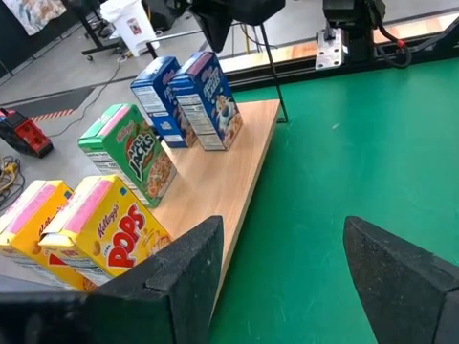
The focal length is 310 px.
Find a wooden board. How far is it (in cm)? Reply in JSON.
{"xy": [211, 186], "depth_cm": 41.7}
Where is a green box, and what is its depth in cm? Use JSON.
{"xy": [120, 144], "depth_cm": 36.3}
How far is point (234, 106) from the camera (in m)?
0.472
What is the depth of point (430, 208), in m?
0.353
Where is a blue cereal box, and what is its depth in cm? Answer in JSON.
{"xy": [199, 82], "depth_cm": 39.5}
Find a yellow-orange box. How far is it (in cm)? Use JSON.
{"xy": [103, 233], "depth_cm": 26.3}
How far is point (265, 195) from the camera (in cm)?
43.8
